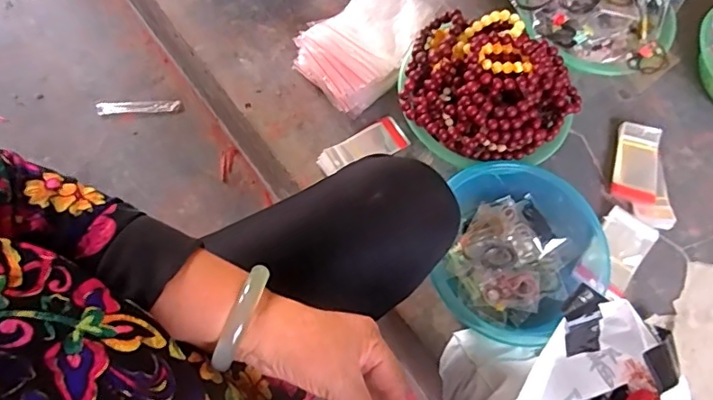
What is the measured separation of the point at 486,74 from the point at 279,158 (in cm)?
30.8

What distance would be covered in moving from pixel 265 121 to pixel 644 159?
1.823 feet

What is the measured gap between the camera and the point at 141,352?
266 mm

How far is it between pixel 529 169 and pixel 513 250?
4.40 inches

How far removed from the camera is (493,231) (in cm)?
70.1

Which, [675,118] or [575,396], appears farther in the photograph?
[675,118]

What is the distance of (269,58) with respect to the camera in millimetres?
803

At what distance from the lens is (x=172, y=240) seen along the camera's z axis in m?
0.350

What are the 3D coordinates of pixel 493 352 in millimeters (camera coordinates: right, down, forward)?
(160, 179, 636)

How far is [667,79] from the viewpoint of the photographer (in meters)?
0.855

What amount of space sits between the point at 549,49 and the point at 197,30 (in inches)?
21.07

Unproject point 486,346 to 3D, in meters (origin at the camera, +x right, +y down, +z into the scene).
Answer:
(0.153, 0.174, 0.644)

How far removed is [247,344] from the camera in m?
0.344

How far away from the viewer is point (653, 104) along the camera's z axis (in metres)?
0.836

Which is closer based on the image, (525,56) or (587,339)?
(587,339)

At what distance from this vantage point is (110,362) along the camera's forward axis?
0.247 meters

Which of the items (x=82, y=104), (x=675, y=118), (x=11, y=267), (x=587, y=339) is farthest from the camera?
(x=82, y=104)

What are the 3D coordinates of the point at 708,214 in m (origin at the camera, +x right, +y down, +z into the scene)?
(0.505, 0.019, 0.784)

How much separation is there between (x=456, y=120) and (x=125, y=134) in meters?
0.617

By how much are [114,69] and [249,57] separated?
1.213 ft

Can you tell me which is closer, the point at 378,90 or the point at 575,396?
the point at 575,396

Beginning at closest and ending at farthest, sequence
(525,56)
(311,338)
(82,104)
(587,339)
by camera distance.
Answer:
(311,338) → (587,339) → (525,56) → (82,104)

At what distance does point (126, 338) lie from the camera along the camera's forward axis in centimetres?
26.6
